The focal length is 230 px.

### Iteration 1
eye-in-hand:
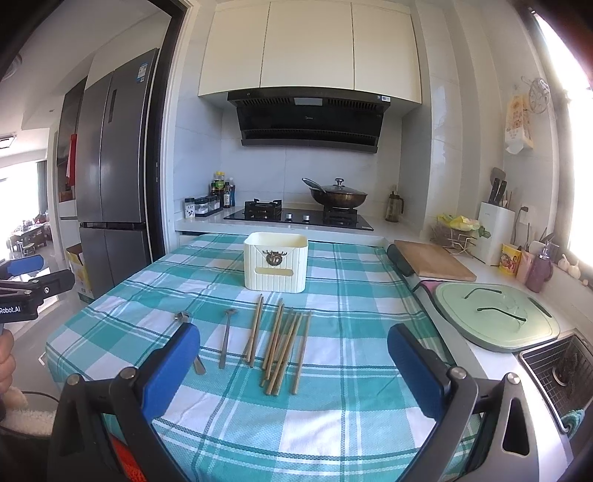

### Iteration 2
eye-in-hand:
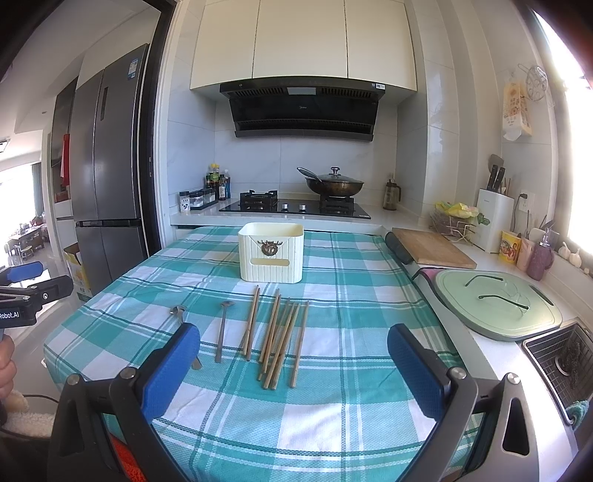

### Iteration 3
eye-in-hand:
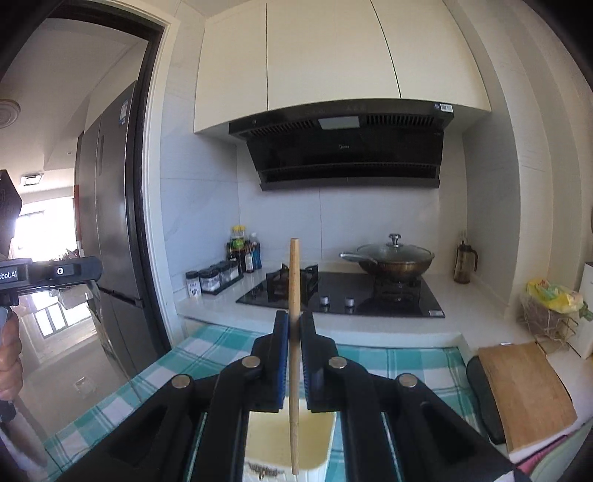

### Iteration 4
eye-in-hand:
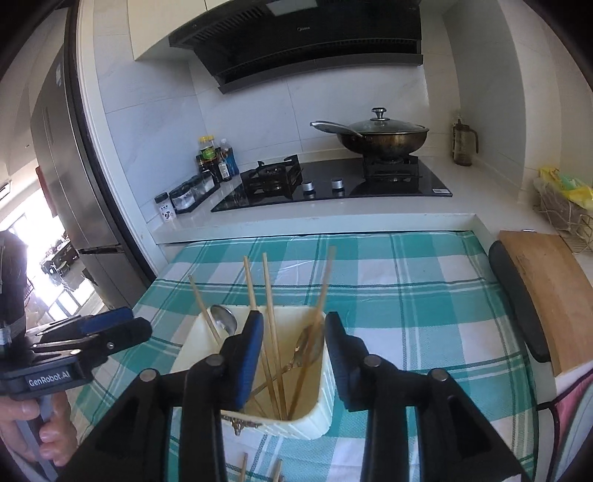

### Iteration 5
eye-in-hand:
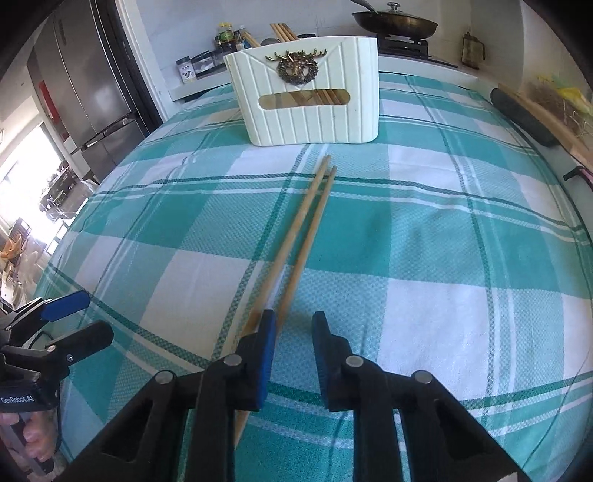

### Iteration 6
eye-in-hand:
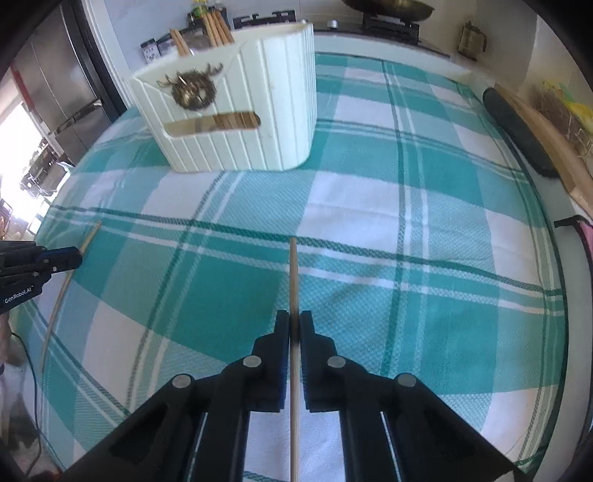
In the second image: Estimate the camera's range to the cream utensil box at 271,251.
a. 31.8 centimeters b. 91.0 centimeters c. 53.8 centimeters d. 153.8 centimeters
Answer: c.
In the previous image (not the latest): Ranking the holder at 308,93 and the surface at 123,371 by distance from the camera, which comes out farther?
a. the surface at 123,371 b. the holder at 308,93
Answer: b.
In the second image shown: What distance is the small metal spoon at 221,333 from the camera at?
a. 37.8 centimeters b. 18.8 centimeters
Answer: a.
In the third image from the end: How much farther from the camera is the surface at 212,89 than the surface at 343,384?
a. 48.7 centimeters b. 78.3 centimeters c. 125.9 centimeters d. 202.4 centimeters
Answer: b.
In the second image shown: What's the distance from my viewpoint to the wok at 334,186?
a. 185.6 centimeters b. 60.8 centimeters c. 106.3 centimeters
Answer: c.
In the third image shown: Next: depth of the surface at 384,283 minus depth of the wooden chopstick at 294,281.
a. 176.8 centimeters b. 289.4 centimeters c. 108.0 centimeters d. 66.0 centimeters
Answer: d.
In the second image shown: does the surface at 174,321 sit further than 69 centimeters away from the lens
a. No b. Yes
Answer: a.
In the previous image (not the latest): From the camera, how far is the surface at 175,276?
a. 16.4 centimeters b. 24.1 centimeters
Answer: a.
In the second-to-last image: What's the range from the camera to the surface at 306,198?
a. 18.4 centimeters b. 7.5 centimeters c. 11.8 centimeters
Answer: a.
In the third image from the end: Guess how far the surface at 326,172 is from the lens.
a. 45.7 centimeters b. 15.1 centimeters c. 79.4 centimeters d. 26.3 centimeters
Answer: c.
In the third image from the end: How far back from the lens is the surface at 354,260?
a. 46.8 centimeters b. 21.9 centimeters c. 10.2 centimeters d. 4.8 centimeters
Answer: a.
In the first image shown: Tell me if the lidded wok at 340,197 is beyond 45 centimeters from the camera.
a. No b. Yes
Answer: b.
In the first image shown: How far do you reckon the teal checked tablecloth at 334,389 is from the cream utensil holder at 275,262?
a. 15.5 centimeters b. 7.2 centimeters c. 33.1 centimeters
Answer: c.
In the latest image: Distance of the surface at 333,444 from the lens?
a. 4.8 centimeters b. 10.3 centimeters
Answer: b.
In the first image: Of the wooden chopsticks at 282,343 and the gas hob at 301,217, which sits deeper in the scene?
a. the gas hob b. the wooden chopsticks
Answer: a.
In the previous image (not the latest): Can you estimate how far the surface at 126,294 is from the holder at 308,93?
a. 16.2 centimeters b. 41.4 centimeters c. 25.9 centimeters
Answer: c.
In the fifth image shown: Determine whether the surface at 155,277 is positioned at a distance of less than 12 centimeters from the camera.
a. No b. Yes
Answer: a.
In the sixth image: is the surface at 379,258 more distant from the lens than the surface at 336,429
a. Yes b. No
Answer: a.
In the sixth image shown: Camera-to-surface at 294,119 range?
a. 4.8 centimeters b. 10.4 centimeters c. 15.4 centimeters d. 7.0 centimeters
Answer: c.
